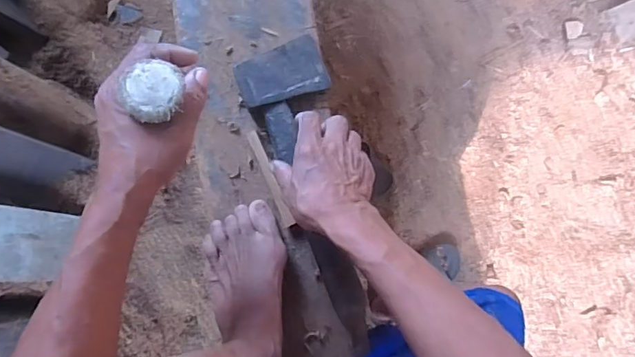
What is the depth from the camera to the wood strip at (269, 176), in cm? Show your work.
Opposite edges: (249, 131), (290, 228)
Real span parallel to the image plane ≈ 13.3 cm
Apparent span = √((290 - 249)² + (228 - 131)²) = 105 px
Focal length ≈ 480 px
Distance from the camera = focal length · real span / apparent span = 480 · 13.3 / 105 = 60.8 cm
